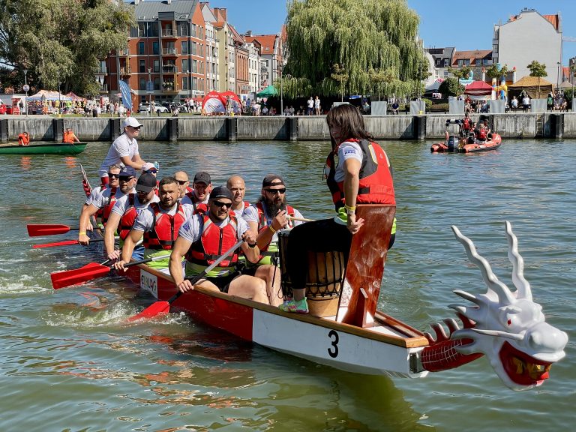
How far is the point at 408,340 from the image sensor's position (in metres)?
5.15

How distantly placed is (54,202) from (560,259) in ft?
40.6

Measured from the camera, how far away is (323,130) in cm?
3856

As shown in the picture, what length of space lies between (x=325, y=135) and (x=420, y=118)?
501cm

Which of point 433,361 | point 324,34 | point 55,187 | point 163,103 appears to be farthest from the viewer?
point 163,103

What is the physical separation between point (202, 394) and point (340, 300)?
1.43 m

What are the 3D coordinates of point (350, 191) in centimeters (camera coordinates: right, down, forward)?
(42, -17, 489)

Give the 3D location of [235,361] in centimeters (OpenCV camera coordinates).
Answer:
(-48, 133, 662)

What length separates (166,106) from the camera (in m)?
72.7

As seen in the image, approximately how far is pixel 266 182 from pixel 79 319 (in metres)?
2.79

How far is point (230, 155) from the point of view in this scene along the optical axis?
30828mm

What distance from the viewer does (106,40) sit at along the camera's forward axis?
182ft

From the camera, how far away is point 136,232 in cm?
853

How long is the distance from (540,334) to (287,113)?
4019 centimetres

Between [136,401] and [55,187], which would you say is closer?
[136,401]

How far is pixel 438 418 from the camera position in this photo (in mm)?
5535

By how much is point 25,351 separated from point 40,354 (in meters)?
0.20

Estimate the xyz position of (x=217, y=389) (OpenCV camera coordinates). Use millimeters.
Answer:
(-589, 1459, 6062)

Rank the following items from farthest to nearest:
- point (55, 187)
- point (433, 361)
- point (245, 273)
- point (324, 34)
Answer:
point (324, 34)
point (55, 187)
point (245, 273)
point (433, 361)

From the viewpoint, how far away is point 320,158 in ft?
95.1

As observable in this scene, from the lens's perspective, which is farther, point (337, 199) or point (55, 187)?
point (55, 187)

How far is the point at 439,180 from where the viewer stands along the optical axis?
21266mm
